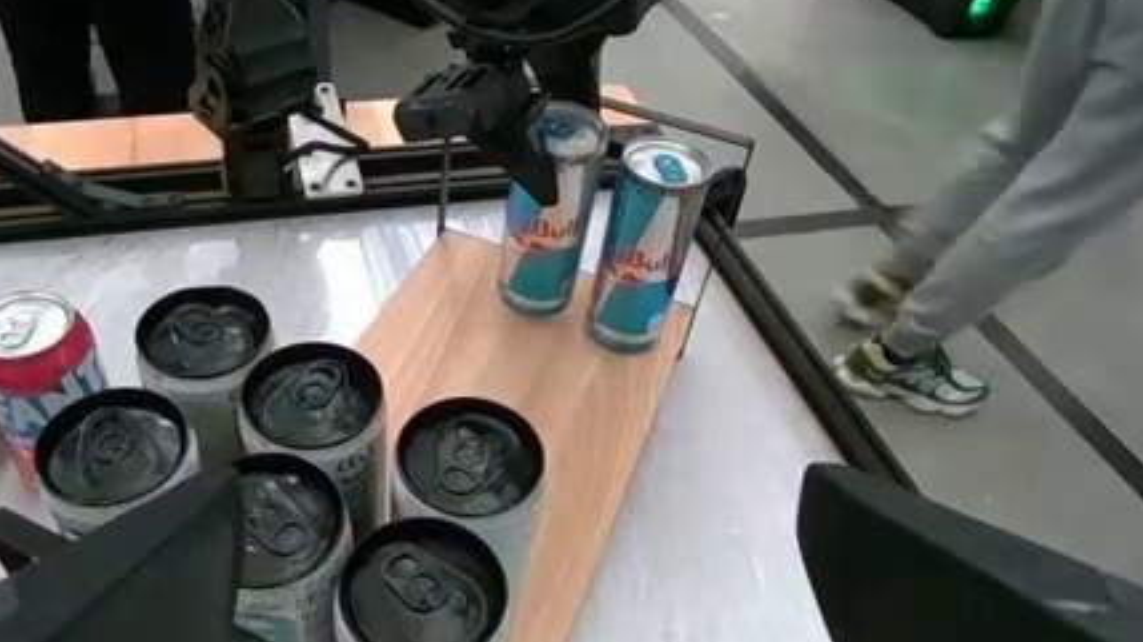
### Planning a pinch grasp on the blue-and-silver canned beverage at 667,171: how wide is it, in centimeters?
Best guess: 5.0 centimeters.

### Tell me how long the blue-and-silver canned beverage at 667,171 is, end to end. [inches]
Maybe 5.4 inches.

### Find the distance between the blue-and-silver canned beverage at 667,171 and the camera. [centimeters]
The camera is 50.3 centimeters from the blue-and-silver canned beverage at 667,171.

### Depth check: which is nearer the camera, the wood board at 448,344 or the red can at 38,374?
The red can sits closer.

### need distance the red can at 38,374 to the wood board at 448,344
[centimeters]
About 25.1 centimeters.

